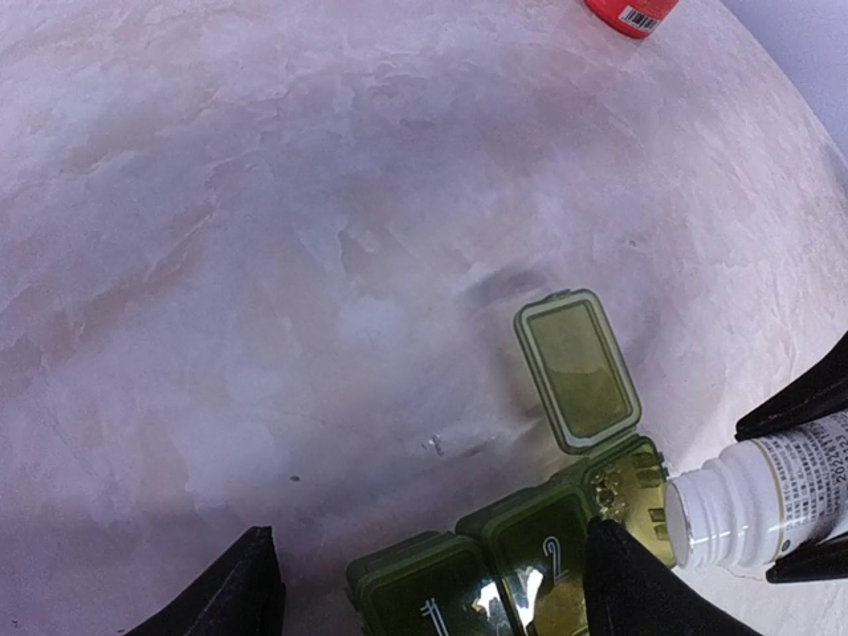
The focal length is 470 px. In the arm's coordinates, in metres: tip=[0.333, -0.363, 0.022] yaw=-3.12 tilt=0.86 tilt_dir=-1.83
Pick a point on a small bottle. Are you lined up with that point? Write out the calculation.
Small bottle: pixel (773, 496)
Going straight down, the gripper lands at: (431, 550)
Error right in the picture ≈ 0.068 m
Error up in the picture ≈ 0.004 m
Picture right, in the arm's axes = (cos(yaw), sin(yaw)) = (cos(-3.12), sin(-3.12)) = (-1.000, -0.022)
Picture up, in the arm's axes = (-sin(yaw), cos(yaw)) = (0.022, -1.000)
Move = error right × picture right + error up × picture up = 0.068 × (-1.000, -0.022) + 0.004 × (0.022, -1.000) = (-0.068, -0.005) m
Target = tip + move = (0.333, -0.363) + (-0.068, -0.005) = (0.265, -0.368) m
Length of the move = √((-0.068)² + (-0.005)²) = 0.068 m
Lined up (within 0.02 m)? 0.068 ≥ 0.02, so no
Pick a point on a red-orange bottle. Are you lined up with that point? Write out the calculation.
Red-orange bottle: pixel (634, 19)
Going straight down, the gripper lands at: (431, 550)
Error right in the picture ≈ 0.133 m
Error up in the picture ≈ 0.254 m
Picture right, in the arm's axes = (cos(yaw), sin(yaw)) = (cos(-3.12), sin(-3.12)) = (-1.000, -0.022)
Picture up, in the arm's axes = (-sin(yaw), cos(yaw)) = (0.022, -1.000)
Move = error right × picture right + error up × picture up = 0.133 × (-1.000, -0.022) + 0.254 × (0.022, -1.000) = (-0.127, -0.257) m
Target = tip + move = (0.333, -0.363) + (-0.127, -0.257) = (0.206, -0.620) m
Length of the move = √((-0.127)² + (-0.257)²) = 0.287 m
Lined up (within 0.02 m)? 0.287 ≥ 0.02, so no
